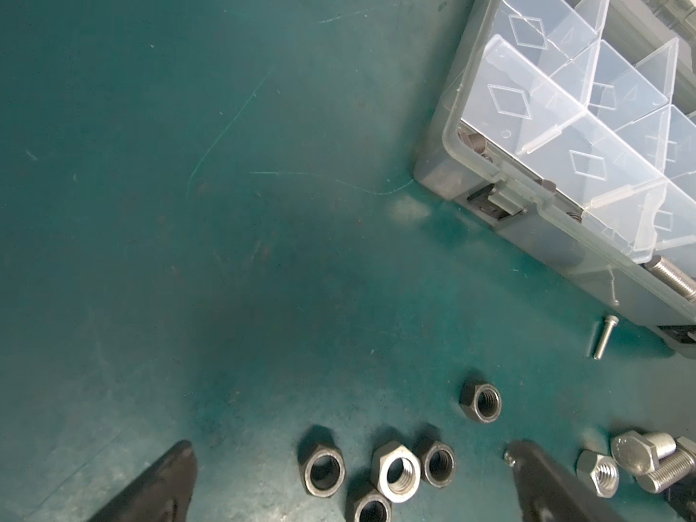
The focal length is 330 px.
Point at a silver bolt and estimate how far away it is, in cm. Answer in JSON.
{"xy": [610, 322], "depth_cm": 25.2}
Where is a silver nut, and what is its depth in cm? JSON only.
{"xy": [398, 485], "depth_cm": 17.1}
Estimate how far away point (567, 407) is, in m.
0.229
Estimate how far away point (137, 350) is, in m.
0.146
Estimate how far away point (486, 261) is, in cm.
22.4
